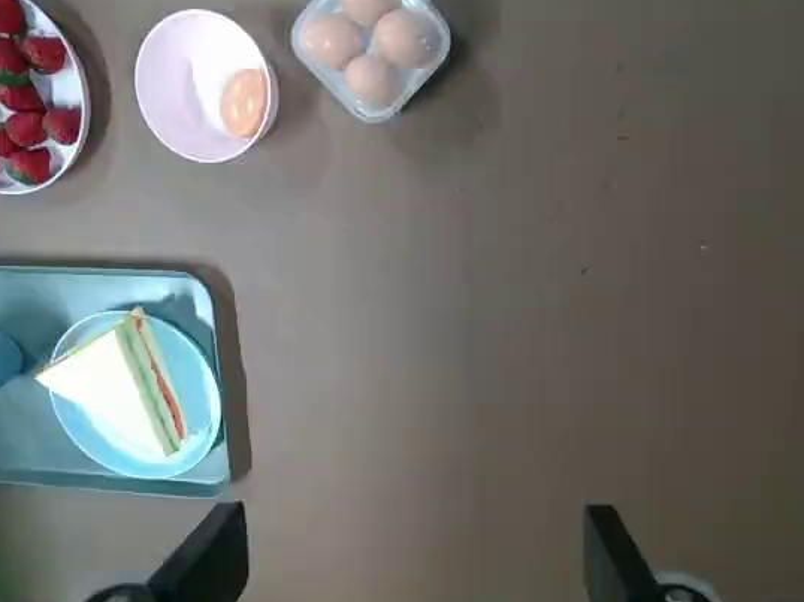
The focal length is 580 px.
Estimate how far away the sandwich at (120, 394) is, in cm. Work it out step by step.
Actual size ≈ 13.3 cm
Edge pixels: (88, 342), (159, 456)
Size in the image = sqrt((159 - 88)^2 + (456 - 342)^2) = 134 px
Distance = focal length * actual size / size in the image = 580 * 13.3 / 134 = 57.6 cm
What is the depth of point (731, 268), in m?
0.505
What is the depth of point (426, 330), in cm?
55.4
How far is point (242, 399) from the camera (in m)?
0.598
